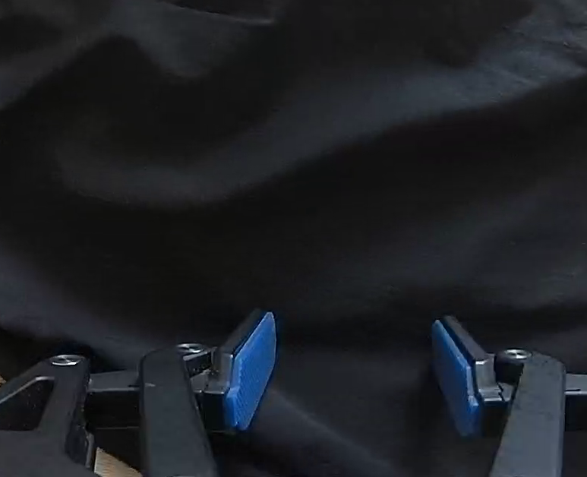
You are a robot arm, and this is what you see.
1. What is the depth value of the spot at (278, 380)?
Maybe 15.3cm.
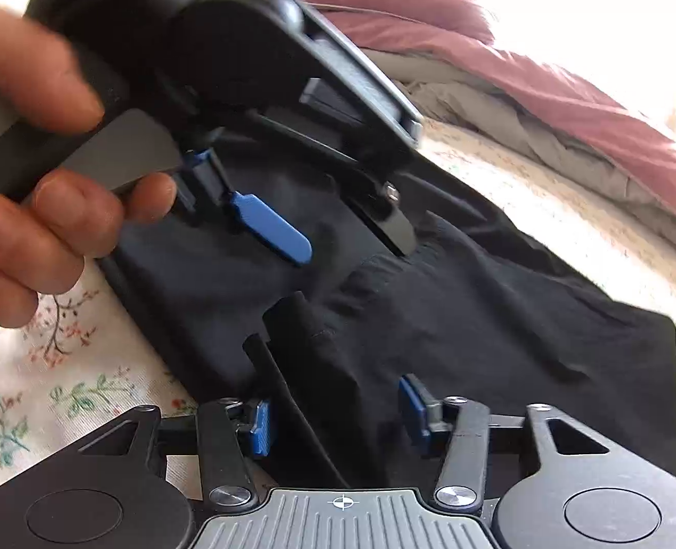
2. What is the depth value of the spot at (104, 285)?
Maybe 20.1cm.
